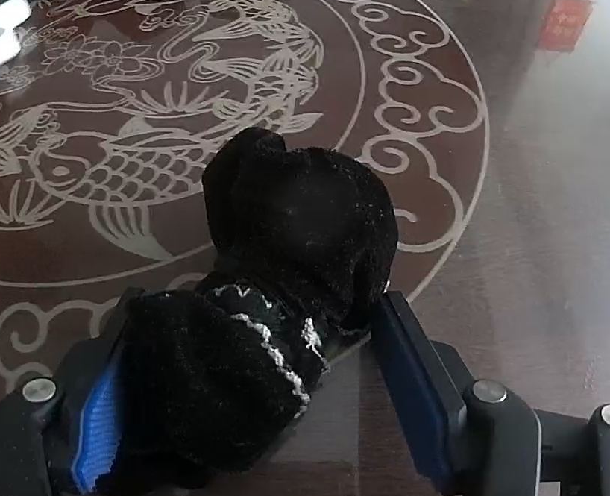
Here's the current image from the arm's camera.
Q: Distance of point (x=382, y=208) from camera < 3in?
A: nope
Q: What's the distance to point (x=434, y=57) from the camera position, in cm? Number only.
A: 20.3
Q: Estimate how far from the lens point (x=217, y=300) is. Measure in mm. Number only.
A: 96
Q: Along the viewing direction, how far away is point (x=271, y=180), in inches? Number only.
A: 4.3
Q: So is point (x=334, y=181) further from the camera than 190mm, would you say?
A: nope
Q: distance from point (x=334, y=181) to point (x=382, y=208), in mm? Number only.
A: 15
